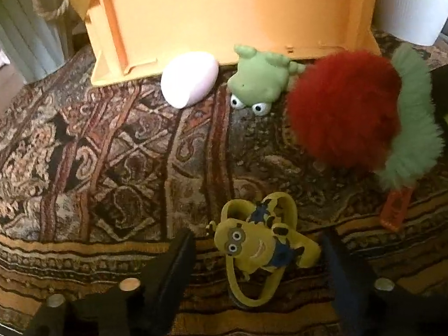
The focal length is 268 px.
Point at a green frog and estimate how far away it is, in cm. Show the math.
Location: (259, 80)
Endpoints: (256, 115), (271, 52)
Size in pixels = sqrt((271 - 256)^2 + (115 - 52)^2) = 65 px
Physical size: about 4.7 cm
Distance = focal length * physical size / size in pixels = 268 * 4.7 / 65 = 19.4 cm
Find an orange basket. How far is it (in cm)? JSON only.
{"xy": [233, 13], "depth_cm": 20.0}
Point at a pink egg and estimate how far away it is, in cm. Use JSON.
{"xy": [190, 78], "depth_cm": 18.6}
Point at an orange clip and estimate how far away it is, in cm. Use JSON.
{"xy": [396, 208], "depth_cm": 13.2}
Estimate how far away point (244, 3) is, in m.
0.193
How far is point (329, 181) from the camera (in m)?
0.151
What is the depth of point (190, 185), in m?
0.149
